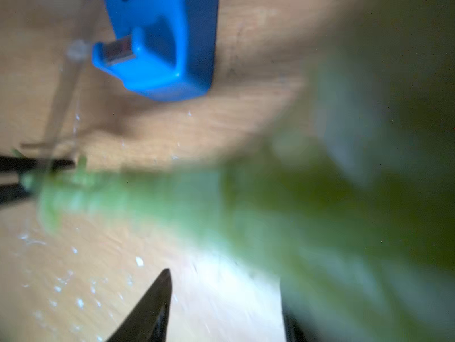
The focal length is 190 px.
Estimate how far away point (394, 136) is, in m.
0.077
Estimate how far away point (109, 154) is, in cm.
16.5
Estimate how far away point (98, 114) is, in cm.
16.9
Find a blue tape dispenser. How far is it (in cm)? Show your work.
Pixel: (159, 56)
Edges: (93, 50), (214, 50)
Span in the image = 214 − 93 = 121 px
Actual span ≈ 6.1 cm
Distance = focal length × actual span ÷ span in the image = 190 × 6.1 ÷ 121 = 9.6 cm
